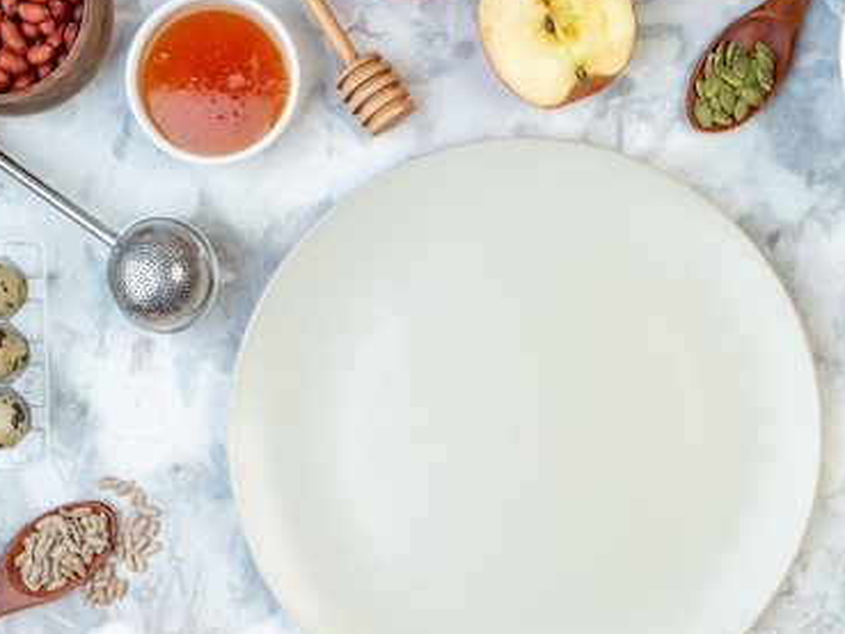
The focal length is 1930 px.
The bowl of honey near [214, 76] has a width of 7.3 centimeters.
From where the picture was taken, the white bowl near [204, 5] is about 80.6 centimeters away.
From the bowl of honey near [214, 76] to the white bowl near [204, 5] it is 2.9 centimeters.
